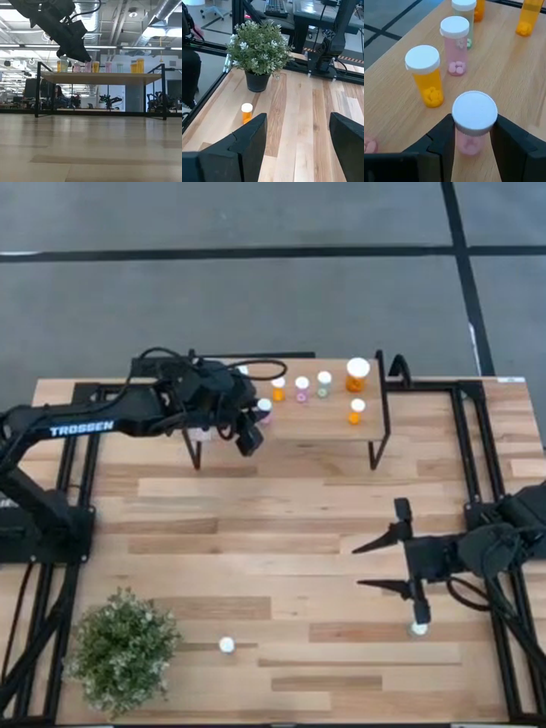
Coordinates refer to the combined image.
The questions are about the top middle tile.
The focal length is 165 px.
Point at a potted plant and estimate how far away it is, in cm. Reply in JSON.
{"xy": [257, 50], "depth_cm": 44.1}
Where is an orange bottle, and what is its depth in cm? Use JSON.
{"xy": [246, 112], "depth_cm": 40.9}
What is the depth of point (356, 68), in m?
0.817
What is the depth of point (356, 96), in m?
0.631
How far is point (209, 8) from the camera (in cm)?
380.4
